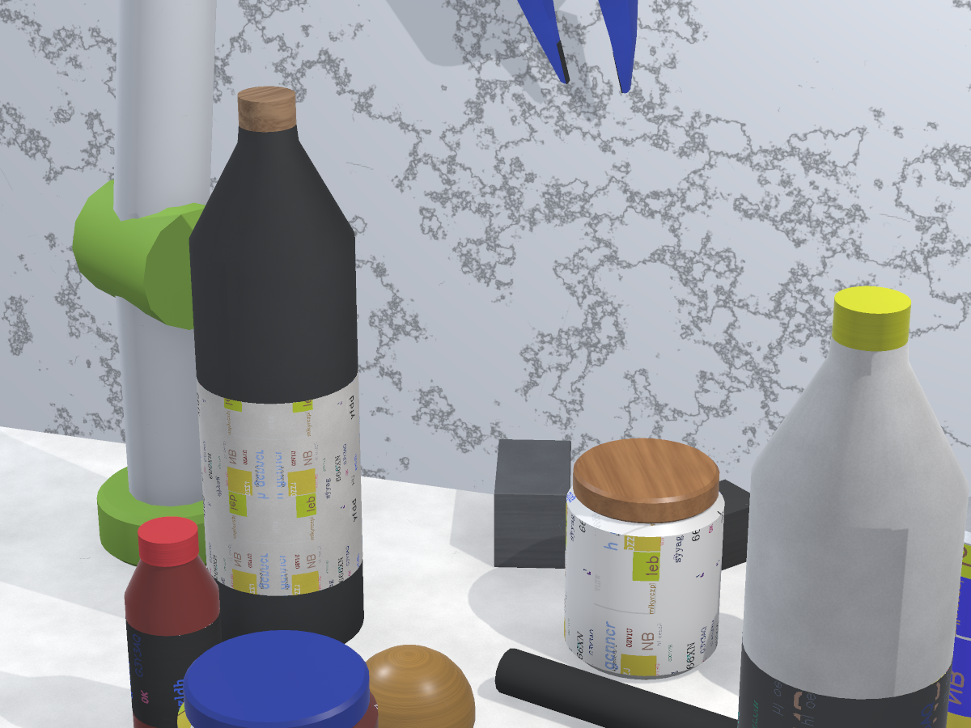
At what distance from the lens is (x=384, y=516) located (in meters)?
1.371

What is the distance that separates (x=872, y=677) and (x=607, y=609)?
12.18 inches

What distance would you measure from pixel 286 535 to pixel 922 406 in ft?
1.407

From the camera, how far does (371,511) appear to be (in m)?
1.377

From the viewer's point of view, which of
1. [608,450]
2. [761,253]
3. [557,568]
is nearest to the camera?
[608,450]

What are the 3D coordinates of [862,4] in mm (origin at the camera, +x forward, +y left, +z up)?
(1424, -246, 235)

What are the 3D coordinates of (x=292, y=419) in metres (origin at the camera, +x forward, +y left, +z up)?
(1.155, 0.102, -0.029)

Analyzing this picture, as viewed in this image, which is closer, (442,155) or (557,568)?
(557,568)

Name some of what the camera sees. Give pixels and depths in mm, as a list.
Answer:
- bottle (278, 385): 1146 mm

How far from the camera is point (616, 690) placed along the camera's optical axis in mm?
1133

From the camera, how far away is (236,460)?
3.832 ft

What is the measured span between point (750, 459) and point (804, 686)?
690 millimetres

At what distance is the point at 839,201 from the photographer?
1.478 metres

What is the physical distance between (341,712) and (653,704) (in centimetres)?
24.9

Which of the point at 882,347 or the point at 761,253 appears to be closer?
the point at 882,347

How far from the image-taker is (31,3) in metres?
1.605

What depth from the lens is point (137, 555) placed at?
1.301 metres

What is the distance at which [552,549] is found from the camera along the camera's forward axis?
1.302m
